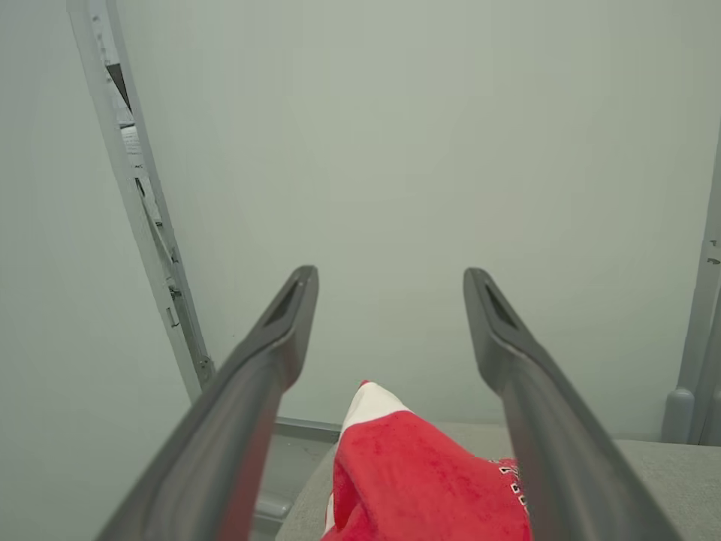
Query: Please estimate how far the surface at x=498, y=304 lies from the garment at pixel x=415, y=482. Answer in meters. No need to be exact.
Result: Roughly 0.18 m
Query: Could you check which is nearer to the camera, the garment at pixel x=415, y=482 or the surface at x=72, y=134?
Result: The garment at pixel x=415, y=482
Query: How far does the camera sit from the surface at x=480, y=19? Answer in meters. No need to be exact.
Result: Roughly 0.48 m
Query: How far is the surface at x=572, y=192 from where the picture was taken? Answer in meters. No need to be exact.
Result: Roughly 0.52 m
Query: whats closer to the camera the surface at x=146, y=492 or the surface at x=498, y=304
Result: The surface at x=146, y=492
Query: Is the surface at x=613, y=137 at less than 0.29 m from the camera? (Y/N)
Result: N
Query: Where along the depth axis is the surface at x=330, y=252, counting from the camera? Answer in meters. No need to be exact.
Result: Roughly 0.69 m
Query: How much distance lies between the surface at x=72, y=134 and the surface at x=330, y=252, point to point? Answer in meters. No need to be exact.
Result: Roughly 0.41 m
